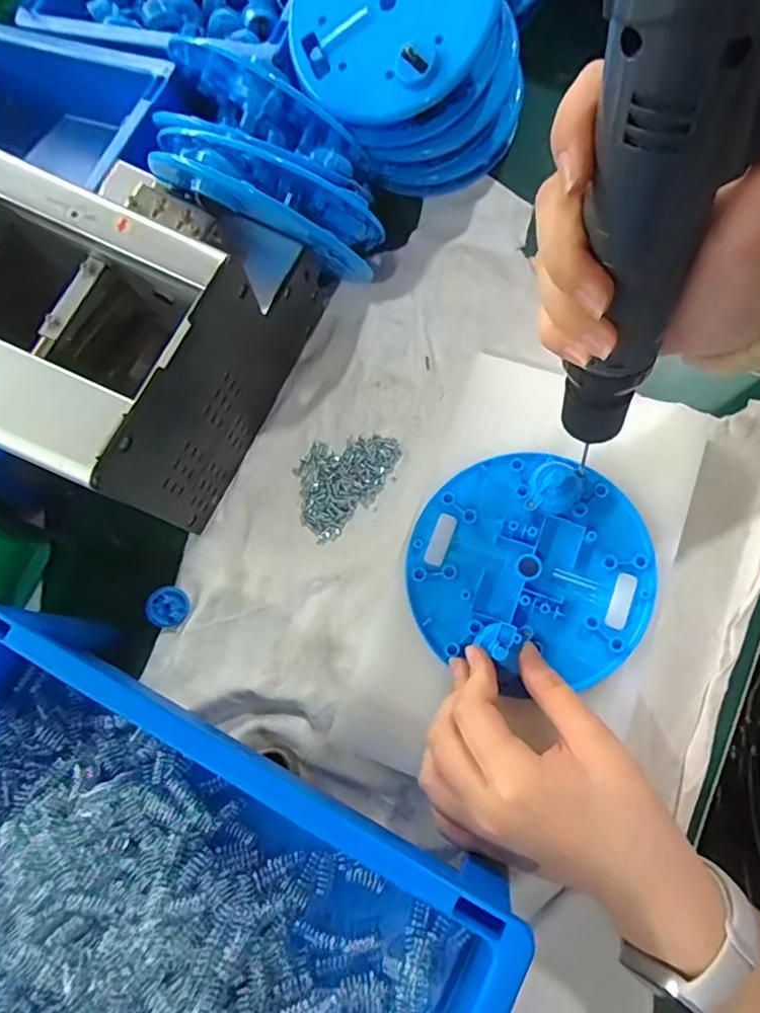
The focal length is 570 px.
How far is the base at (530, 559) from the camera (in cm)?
31.9
